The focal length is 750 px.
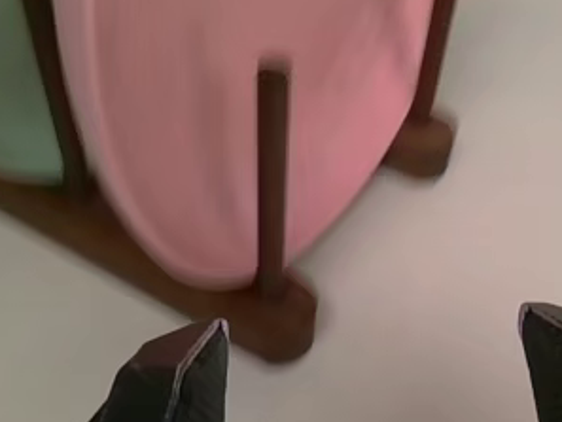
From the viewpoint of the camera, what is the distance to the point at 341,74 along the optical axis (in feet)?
0.833

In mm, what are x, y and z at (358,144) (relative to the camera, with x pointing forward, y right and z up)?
(264, 27, 23)

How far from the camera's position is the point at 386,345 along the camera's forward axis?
22.6cm

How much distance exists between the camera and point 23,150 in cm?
23.6

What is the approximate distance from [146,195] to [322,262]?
99mm

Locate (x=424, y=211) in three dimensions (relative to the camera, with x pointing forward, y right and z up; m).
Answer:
(0.273, 0.052, 0.000)

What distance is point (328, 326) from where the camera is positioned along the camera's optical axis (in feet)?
0.766

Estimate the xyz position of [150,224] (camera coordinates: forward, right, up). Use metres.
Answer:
(0.172, -0.030, -0.003)

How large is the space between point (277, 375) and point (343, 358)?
0.021 meters

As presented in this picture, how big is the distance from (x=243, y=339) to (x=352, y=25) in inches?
4.30

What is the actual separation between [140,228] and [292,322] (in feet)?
0.214

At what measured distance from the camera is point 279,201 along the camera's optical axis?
200 mm

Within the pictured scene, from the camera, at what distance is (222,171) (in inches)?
7.98

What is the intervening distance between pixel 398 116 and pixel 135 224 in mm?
139

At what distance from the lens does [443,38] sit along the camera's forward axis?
26.7 centimetres

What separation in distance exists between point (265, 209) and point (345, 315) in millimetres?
54

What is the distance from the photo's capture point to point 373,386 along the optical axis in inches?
8.45

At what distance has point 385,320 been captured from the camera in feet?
0.766
